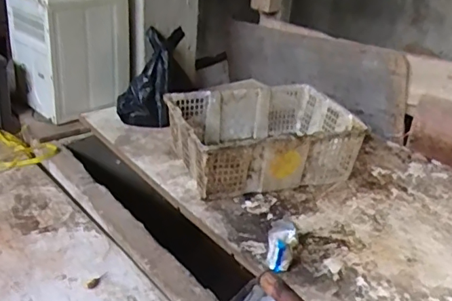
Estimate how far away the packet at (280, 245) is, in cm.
109.6
